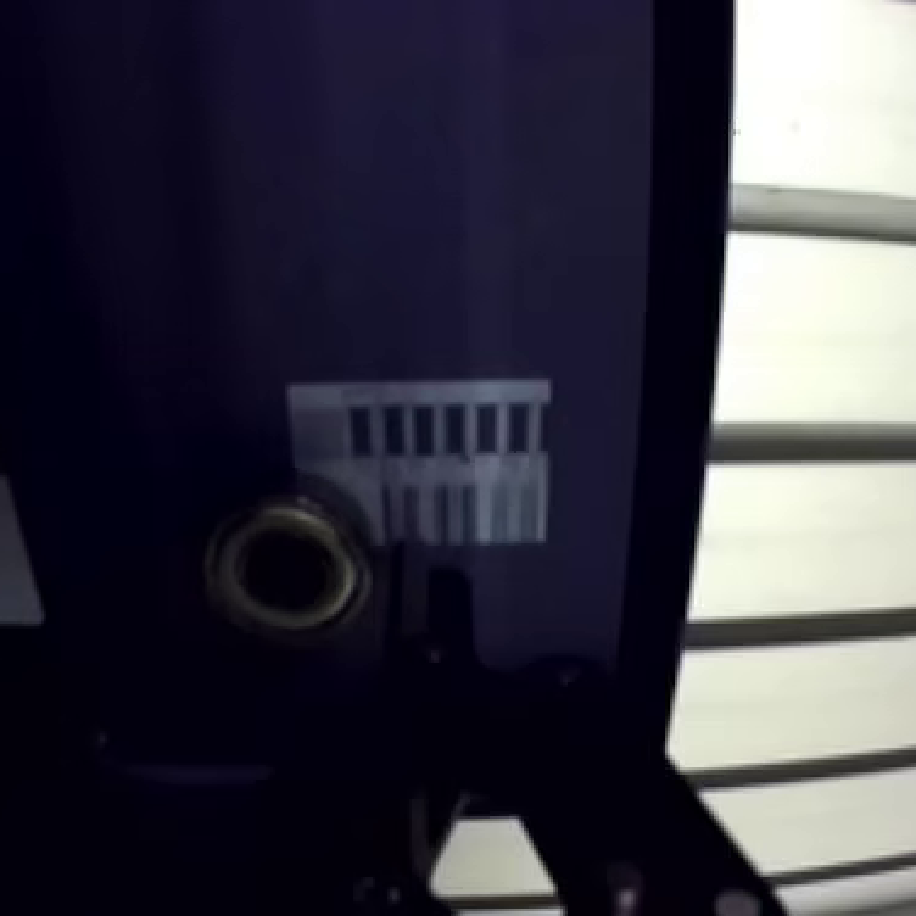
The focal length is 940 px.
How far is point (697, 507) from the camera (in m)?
0.163
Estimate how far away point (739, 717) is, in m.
0.226
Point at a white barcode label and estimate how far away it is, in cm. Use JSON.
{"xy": [429, 447], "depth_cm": 18.2}
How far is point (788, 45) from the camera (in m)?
0.152
